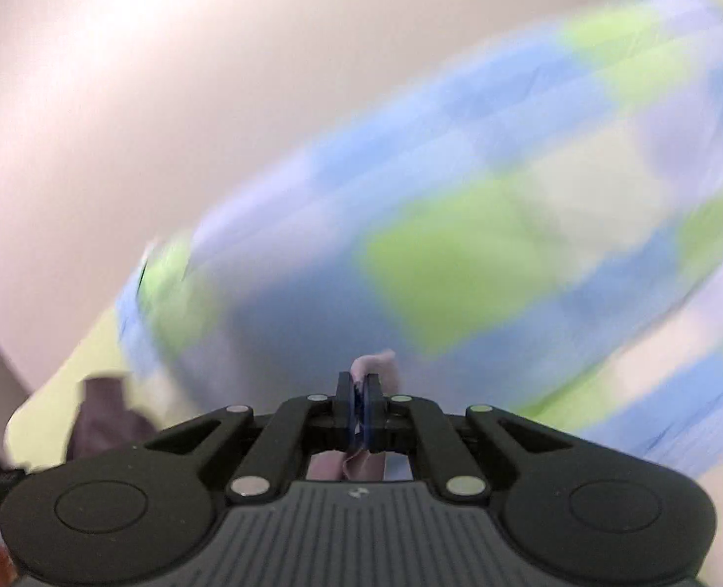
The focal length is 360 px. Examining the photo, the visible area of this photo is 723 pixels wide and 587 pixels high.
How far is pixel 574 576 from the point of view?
0.03 m

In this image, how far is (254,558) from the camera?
0.135 feet

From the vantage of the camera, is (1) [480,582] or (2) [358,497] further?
(2) [358,497]

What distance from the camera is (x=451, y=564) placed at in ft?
0.13

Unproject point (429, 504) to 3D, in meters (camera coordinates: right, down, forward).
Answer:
(0.012, 0.036, 0.055)

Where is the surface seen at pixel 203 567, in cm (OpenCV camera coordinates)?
(-2.2, 3.8, 3.7)

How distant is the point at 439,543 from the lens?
0.04 meters

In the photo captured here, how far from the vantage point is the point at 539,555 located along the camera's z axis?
1.52 inches

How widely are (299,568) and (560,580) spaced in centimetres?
3.7

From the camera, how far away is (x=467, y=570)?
39 mm

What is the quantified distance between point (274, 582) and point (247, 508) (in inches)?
0.65

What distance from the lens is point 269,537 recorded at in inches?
1.81

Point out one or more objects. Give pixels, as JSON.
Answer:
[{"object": "purple garment", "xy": [106, 414]}]

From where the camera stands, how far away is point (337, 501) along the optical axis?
5.6 centimetres
